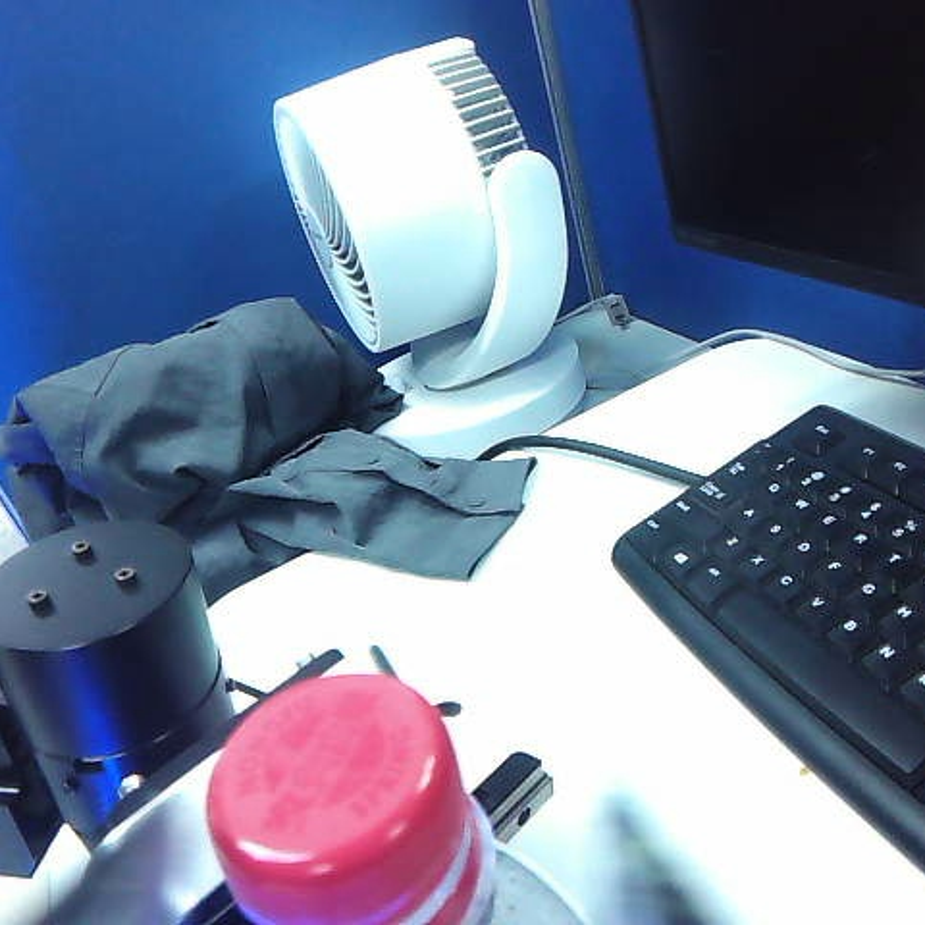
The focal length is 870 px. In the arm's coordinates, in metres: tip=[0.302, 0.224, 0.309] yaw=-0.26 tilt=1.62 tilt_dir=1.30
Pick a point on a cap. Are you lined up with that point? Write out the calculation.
Cap: pixel (340, 791)
Going straight down, the gripper lands at: (425, 886)
Gap right in the picture ≈ -0.010 m
Gap up in the picture ≈ 0.010 m
Picture right, in the arm's axes = (cos(yaw), sin(yaw)) = (cos(-0.26), sin(-0.26)) = (0.966, -0.257)
Picture up, in the arm's axes = (-sin(yaw), cos(yaw)) = (0.257, 0.966)
Move = gap right * picture right + gap up * picture up = -0.010 * (0.966, -0.257) + 0.010 * (0.257, 0.966) = (-0.007, 0.012) m
New position = tip + move = (0.302, 0.224) + (-0.007, 0.012) = (0.295, 0.236) m
Length of the move = sqrt((-0.007)^2 + 0.012^2) = 0.014 m
Lined up (within 0.02 m)? 0.014 < 0.02, so yes
